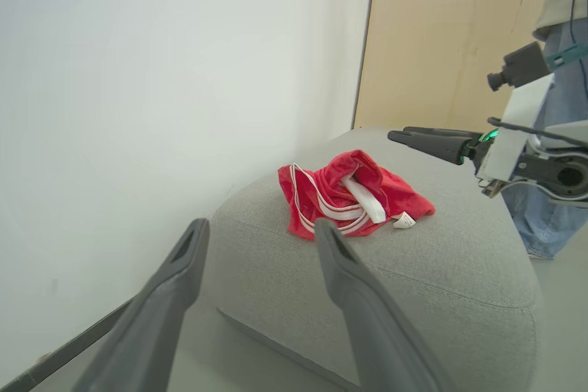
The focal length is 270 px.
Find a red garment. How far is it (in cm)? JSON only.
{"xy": [319, 185], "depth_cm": 41.1}
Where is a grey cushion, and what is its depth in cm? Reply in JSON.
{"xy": [449, 264], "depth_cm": 36.3}
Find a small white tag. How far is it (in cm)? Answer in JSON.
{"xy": [406, 221], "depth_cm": 41.0}
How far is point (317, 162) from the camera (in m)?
0.728
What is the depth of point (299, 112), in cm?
128.1
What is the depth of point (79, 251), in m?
0.576
